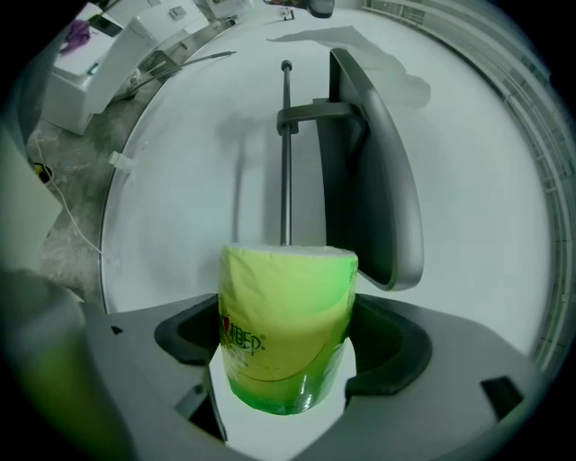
What's the length of the vector from pixel column 391, row 135 to the green roll seen at column 286, row 325? No need to be exact. Write numbers in words.
=> five inches
What depth does the camera see pixel column 228, row 131 at? No need to be exact. Write numbers in words.
=> nine inches
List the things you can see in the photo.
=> A green wrapped roll, a gripper holding it, a thin metal rod, a curved grey piece attached near the rod, a white surface, and some white equipment in the background.
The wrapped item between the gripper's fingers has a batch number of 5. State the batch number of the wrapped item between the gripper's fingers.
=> The batch number of the wrapped item is 5.
So how far away from us is the grey cover seen at column 373, row 172 in this picture? No need to be exact. Write numbers in words.
=> three inches
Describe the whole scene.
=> A gripper with black fingertips holds a green wrapped roll above a white surface. Beyond the roll, a thin metal rod runs beside a curved dark-grey piece. White equipment and a grey floor are visible at the upper left.
